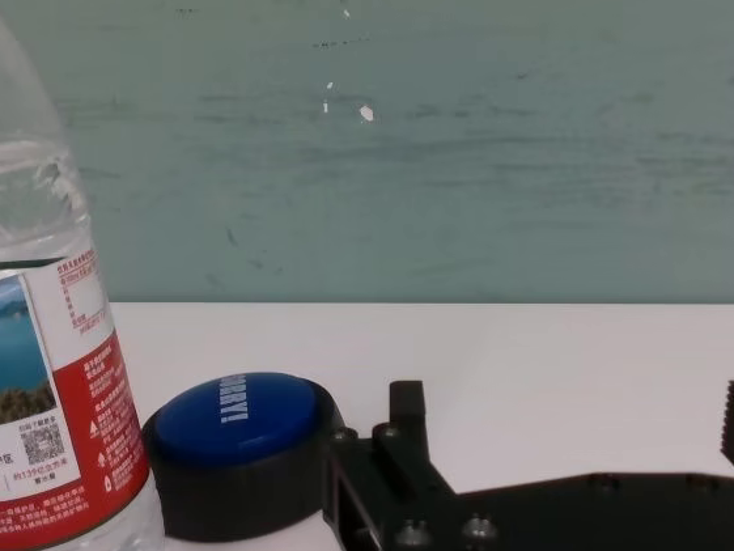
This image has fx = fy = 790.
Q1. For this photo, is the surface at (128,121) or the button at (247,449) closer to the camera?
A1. The button at (247,449).

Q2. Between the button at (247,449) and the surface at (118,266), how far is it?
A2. 12.8 inches.

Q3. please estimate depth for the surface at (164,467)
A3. 11.6 inches.

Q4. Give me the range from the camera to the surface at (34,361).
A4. 9.0 inches.

